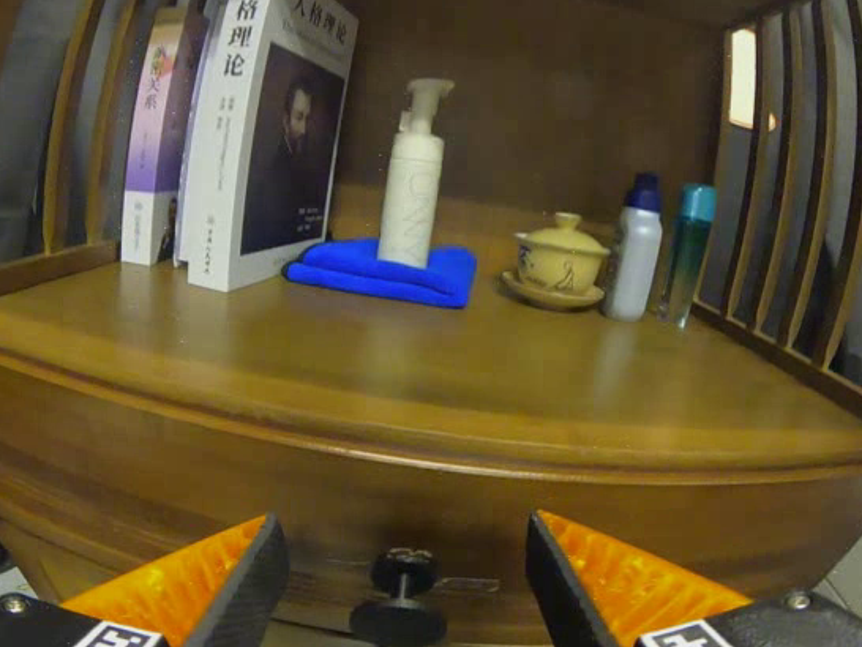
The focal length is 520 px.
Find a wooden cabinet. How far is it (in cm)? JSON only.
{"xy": [423, 475], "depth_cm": 17.8}
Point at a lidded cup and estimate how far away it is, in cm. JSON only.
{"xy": [559, 262], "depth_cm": 38.6}
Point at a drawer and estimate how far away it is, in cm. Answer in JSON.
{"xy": [122, 489], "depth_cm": 19.2}
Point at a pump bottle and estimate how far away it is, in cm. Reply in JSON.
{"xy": [412, 179], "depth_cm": 40.0}
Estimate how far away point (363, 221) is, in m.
0.518
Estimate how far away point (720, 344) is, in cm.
35.4
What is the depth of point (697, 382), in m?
0.268
